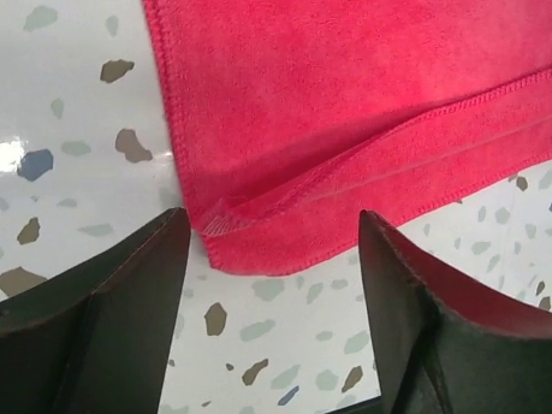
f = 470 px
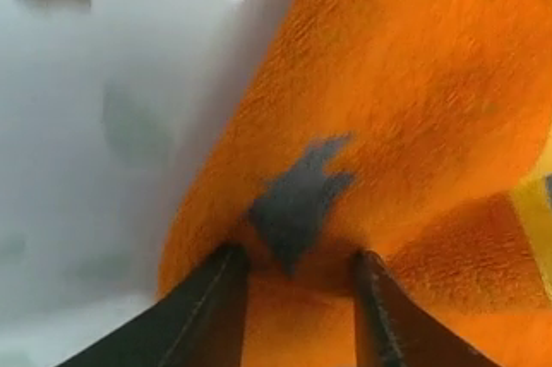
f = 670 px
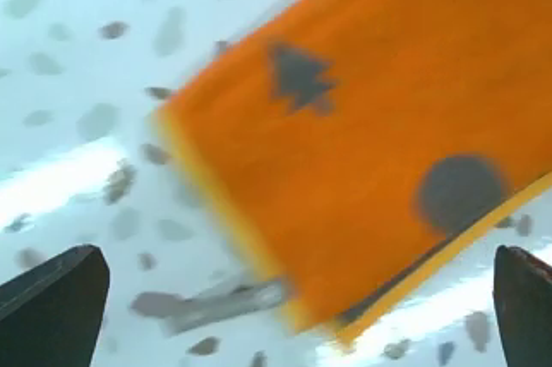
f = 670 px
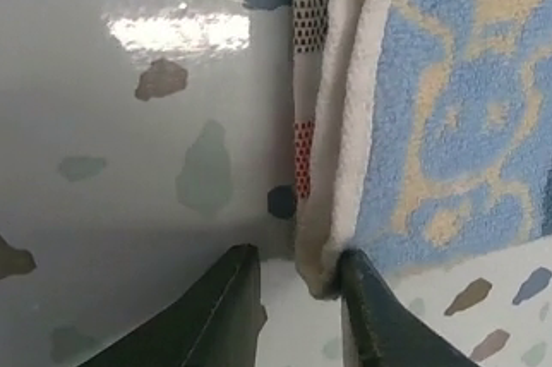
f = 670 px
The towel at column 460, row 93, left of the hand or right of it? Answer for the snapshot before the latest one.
Right
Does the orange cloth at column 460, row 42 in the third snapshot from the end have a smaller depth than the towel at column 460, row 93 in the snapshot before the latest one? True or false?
True
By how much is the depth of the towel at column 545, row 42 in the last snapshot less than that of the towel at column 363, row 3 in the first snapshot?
3.5 inches
